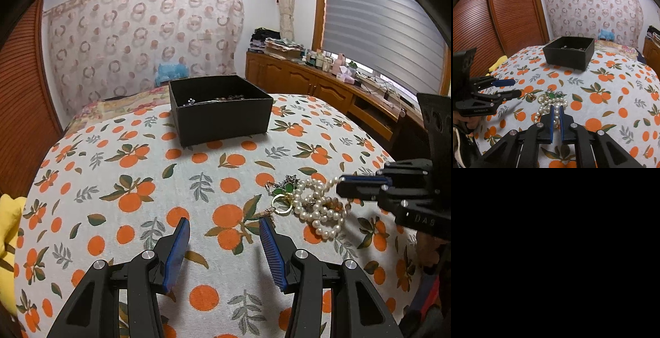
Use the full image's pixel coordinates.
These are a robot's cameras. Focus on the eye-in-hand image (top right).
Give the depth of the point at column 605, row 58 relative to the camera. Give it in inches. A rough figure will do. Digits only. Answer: 10
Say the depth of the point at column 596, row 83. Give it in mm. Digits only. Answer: 182
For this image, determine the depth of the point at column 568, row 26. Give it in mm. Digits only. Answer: 1787
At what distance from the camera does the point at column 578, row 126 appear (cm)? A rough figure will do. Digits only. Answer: 8
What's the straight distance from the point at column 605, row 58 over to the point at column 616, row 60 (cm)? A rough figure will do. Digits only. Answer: 4
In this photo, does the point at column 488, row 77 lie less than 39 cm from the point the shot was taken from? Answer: yes
